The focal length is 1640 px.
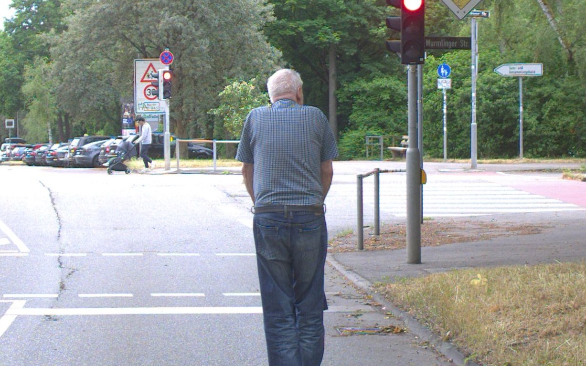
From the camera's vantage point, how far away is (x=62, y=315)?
14125 millimetres

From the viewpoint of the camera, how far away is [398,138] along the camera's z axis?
65.5 metres

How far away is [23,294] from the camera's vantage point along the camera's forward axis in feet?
51.4

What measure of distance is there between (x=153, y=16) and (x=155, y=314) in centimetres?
4518

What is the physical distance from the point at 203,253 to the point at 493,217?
8577mm

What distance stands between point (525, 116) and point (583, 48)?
2.93 metres

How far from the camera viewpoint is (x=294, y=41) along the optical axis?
220ft

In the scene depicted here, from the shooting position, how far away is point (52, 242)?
72.4 ft

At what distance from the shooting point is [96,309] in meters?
14.6

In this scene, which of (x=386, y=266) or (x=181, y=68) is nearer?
(x=386, y=266)

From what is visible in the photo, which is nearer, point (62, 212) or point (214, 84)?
point (62, 212)

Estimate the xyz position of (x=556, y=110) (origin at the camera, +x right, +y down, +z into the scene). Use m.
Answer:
(8.08, -2.19, 50.28)

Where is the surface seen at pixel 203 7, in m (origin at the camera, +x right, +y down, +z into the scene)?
(-3.30, -6.38, 59.89)

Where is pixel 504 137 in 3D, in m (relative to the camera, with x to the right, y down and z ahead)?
(6.51, -1.41, 50.54)

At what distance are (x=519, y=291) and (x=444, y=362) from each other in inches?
70.1

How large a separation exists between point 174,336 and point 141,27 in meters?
47.3

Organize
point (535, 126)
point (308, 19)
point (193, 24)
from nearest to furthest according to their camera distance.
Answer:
point (535, 126), point (193, 24), point (308, 19)

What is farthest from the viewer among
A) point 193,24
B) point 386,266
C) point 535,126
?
point 193,24

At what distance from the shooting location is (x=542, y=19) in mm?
61850

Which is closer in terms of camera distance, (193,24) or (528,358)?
(528,358)

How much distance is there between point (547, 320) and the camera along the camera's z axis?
11448mm

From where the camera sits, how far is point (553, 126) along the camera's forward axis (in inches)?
1968

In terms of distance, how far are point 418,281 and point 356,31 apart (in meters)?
51.2
